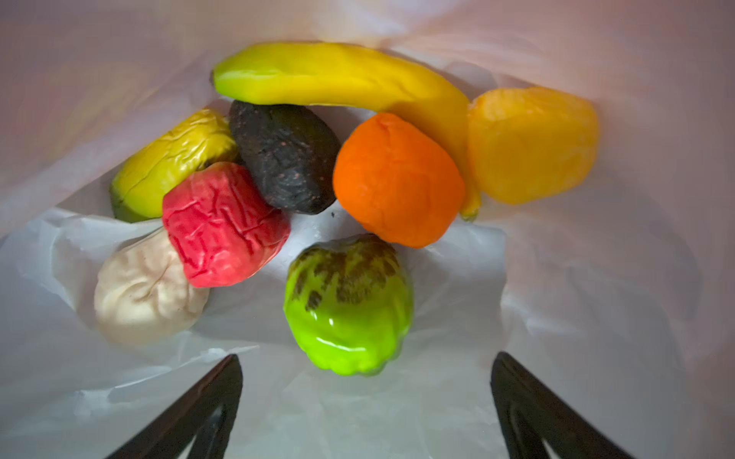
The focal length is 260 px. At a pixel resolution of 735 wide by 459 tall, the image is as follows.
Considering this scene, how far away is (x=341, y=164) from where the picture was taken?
144 mm

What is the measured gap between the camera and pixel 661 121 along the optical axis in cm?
15.0

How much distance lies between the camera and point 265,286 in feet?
0.695

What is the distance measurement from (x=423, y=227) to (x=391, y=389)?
131 mm

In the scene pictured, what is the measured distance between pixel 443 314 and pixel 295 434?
158 millimetres

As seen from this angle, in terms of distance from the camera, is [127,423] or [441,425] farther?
[127,423]

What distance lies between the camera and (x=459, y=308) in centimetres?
18.1

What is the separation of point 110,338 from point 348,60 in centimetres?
24.1

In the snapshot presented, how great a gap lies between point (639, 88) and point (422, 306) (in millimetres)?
181

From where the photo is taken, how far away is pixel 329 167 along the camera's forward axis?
0.161 meters

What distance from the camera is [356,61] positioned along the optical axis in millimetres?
151

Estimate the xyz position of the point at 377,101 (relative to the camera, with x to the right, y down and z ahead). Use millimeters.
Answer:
(9, -68, 153)

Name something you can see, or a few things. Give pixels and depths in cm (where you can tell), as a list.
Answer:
- red apple [224,224]: 16.1 cm
- green apple [347,306]

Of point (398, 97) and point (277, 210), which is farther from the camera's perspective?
point (277, 210)

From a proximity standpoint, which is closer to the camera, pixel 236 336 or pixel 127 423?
pixel 236 336

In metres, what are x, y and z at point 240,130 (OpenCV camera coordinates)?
(-0.078, -0.055, 0.164)

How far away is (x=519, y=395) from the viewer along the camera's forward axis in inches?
3.07

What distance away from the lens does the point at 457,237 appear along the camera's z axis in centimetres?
17.8
